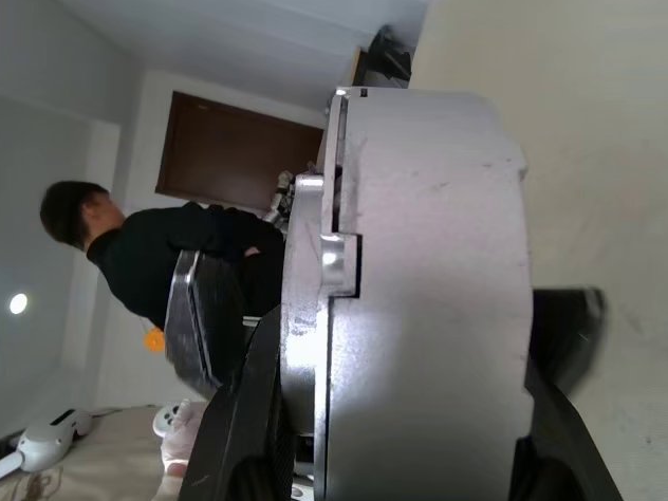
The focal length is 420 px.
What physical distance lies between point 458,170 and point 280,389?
4.5 cm

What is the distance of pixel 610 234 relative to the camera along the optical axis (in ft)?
0.646

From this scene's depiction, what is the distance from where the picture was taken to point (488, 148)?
0.066 meters

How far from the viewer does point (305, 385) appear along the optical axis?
6.7 cm

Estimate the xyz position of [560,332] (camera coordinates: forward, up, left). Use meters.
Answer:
(0.078, -0.016, -0.043)

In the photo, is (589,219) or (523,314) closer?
(523,314)

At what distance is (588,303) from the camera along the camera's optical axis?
81 millimetres

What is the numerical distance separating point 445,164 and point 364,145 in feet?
0.043

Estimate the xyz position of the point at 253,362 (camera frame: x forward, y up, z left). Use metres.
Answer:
(0.070, -0.019, 0.014)

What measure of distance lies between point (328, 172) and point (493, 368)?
37mm

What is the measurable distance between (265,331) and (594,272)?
0.188 m

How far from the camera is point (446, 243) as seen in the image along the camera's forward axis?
0.058m

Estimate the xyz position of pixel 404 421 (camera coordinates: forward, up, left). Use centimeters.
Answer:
(5.8, -2.4, -1.0)

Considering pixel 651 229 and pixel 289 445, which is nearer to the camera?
pixel 289 445

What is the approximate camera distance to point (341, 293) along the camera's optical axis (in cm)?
5.8

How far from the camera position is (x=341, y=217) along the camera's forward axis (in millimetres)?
61

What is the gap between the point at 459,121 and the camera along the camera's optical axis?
0.070 metres

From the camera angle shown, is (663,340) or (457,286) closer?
(457,286)

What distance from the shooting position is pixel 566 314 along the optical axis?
0.082m
